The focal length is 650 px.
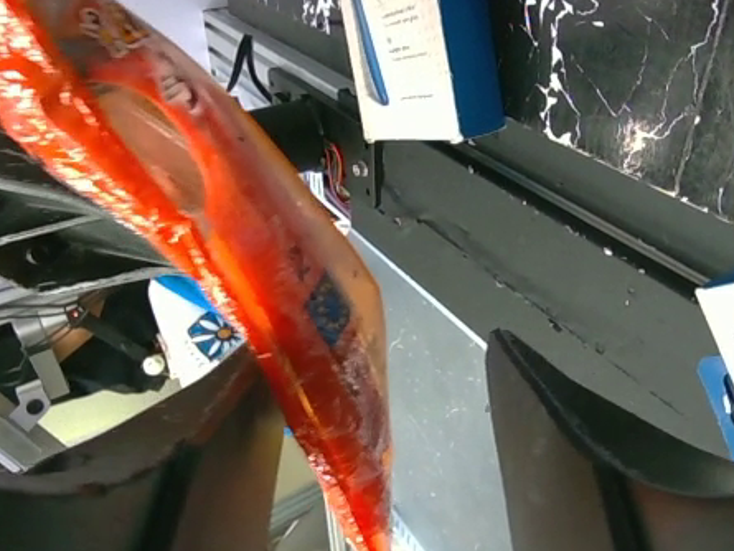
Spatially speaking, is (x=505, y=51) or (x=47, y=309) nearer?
(x=505, y=51)

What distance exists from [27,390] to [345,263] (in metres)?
0.96

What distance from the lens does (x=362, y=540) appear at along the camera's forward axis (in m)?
0.15

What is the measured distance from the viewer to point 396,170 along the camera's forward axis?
1.590 feet

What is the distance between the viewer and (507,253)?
15.68 inches

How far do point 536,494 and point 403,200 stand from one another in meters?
0.41

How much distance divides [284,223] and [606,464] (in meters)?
0.07

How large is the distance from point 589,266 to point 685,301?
2.27 inches

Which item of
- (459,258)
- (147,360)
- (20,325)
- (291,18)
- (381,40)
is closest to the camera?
(381,40)

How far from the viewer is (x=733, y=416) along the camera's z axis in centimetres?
26.2

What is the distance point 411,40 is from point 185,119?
0.915 feet

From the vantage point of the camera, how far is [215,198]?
0.10m

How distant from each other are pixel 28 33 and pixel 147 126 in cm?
1.9

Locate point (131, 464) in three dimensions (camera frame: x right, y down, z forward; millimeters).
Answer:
(-25, 20, 70)

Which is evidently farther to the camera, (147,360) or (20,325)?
(147,360)

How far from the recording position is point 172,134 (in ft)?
0.33

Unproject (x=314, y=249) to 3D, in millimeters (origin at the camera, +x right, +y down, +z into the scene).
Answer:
(-10, -5, 124)

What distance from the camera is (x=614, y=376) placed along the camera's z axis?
349 millimetres

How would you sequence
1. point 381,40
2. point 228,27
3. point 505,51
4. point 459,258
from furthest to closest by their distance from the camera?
point 228,27 → point 459,258 → point 381,40 → point 505,51

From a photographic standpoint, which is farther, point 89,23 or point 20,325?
point 20,325

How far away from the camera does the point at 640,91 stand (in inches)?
10.96

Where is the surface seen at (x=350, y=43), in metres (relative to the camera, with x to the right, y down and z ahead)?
(-0.011, -0.152, 0.417)

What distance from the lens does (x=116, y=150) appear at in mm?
94
